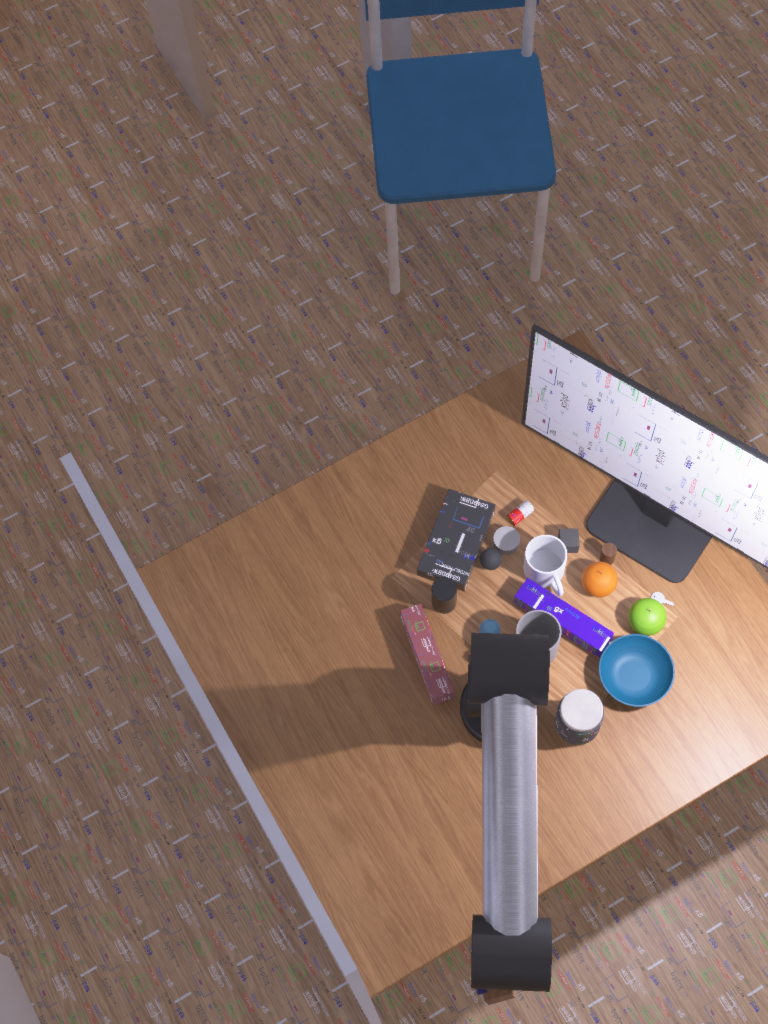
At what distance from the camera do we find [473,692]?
2.336 m

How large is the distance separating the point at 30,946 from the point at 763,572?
1970 millimetres

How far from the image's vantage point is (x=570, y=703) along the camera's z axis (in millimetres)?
2774

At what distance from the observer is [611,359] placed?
4.082m

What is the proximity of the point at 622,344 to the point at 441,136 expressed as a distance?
743 millimetres

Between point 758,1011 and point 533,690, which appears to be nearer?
point 533,690

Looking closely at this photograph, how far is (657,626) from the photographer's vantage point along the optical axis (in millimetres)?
2874

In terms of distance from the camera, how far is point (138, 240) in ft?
14.026

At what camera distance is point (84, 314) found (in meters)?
4.190

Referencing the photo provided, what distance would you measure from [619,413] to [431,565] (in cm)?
49.2

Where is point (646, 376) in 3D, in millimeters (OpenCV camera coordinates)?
(690, -356, 4059)

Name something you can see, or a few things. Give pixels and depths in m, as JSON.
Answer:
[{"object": "cap", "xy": [506, 540], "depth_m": 2.981}, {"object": "box", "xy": [456, 538], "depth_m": 2.973}]

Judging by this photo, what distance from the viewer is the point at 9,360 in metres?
4.143

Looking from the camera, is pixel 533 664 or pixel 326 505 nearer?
pixel 533 664

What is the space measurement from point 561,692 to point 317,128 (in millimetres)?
2146

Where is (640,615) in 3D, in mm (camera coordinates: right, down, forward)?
(477, 192, 2873)

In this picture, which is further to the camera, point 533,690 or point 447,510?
point 447,510

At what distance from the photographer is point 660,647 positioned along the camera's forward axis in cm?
287.5
